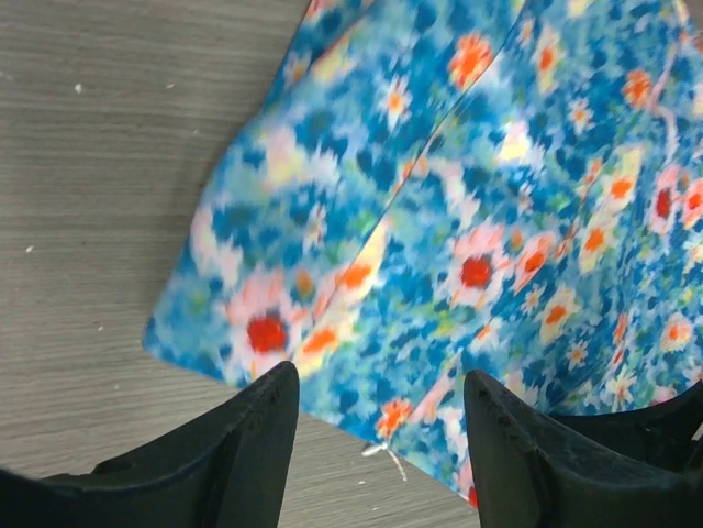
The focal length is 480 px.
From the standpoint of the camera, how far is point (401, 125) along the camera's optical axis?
0.229 meters

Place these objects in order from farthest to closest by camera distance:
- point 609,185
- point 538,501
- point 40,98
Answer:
point 609,185 > point 40,98 > point 538,501

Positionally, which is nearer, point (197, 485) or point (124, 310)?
point (197, 485)

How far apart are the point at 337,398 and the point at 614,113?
237 millimetres

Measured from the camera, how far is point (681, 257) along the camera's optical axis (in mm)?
342

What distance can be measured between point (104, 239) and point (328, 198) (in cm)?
10.6

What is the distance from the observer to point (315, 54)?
0.764 feet

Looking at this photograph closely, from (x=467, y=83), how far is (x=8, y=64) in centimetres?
20.1

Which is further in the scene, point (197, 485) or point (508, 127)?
point (508, 127)

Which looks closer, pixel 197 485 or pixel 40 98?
pixel 197 485

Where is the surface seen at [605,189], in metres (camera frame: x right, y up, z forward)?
(0.164, 0.048, 0.292)

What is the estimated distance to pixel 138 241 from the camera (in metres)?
0.233

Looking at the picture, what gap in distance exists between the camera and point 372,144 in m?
0.225

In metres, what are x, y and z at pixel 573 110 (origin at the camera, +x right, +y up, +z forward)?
(0.131, 0.090, 0.268)

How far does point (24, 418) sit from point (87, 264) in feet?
0.258

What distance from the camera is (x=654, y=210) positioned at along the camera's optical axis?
317 mm

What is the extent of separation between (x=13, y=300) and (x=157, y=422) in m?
0.089

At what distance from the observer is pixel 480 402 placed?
112mm

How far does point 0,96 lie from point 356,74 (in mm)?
148

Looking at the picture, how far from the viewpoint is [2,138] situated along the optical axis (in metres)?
0.208

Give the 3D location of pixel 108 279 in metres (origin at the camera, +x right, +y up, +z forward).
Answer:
(-0.114, -0.008, 0.232)

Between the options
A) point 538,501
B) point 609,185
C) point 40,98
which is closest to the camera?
point 538,501

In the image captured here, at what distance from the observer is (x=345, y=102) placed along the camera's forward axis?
21.6 centimetres
